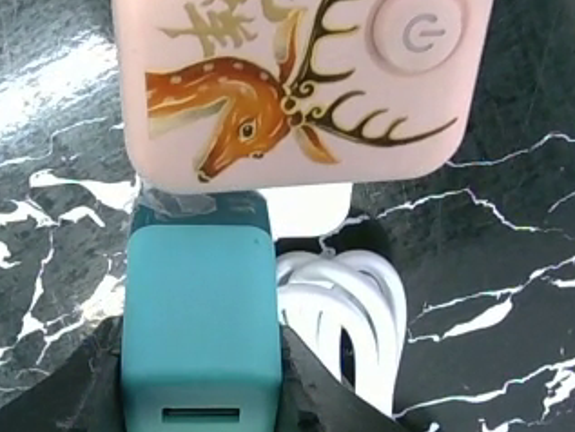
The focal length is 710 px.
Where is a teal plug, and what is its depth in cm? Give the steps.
Position in the image: (200, 327)
Edge pixels: (124, 340), (278, 340)
Apparent size = 278 - 124 = 154 px
True size ~ 2.5 cm
Distance from the camera = focal length * true size / apparent size = 710 * 2.5 / 154 = 11.5 cm
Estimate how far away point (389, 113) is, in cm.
11.1
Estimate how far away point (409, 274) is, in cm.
24.8
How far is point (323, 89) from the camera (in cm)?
10.7
